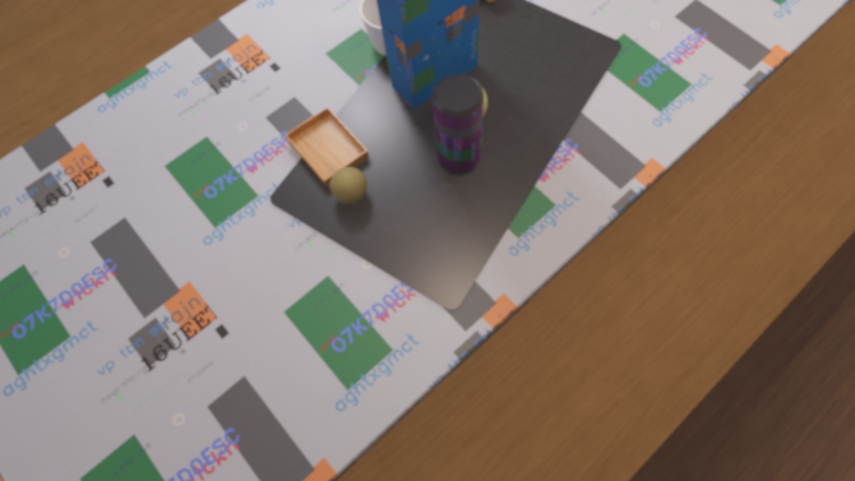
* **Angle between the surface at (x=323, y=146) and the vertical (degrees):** 90°
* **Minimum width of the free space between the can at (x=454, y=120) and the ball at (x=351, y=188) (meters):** 0.090 m
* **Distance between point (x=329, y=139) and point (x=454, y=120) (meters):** 0.206 m
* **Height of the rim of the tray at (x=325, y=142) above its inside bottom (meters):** 0.014 m
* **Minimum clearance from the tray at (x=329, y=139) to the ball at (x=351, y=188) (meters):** 0.006 m
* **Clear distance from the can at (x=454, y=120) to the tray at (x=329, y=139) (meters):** 0.084 m
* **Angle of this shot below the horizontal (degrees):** 68°
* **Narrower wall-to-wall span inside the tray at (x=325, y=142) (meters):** 0.061 m
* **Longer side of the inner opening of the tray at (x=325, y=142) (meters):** 0.081 m
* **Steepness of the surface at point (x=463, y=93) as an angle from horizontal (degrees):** 0°
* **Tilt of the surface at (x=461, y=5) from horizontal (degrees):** 90°
